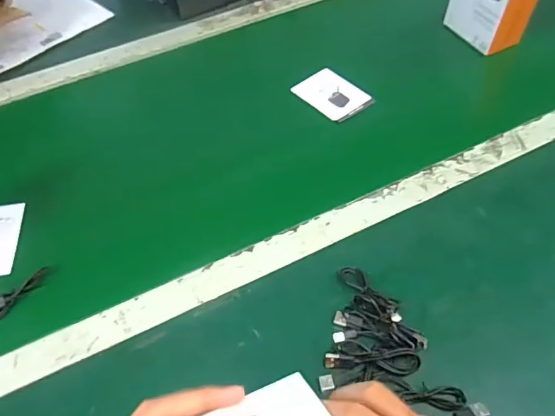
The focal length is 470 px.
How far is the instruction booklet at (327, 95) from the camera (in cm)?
66.4
